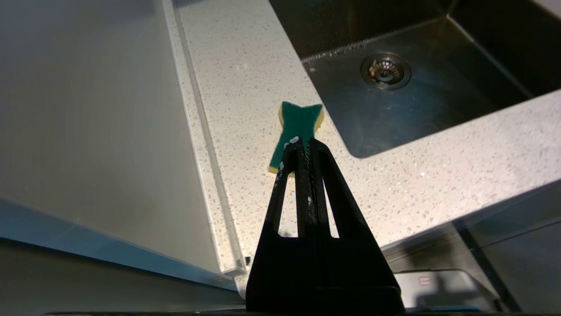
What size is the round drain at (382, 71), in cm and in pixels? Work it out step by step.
True size ~ 11.8 cm
Opposite edges: (361, 71), (410, 71)
Size in the image = 410 - 361 = 49 px
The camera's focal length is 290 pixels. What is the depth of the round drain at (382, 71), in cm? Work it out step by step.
Depth = focal length * true size / size in the image = 290 * 11.8 / 49 = 69.8 cm
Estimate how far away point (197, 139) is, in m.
0.316
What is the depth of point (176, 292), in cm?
20.4
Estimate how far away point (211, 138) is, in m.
0.364
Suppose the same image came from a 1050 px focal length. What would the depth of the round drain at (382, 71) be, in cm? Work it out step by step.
Depth = focal length * true size / size in the image = 1050 * 11.8 / 49 = 252.9 cm
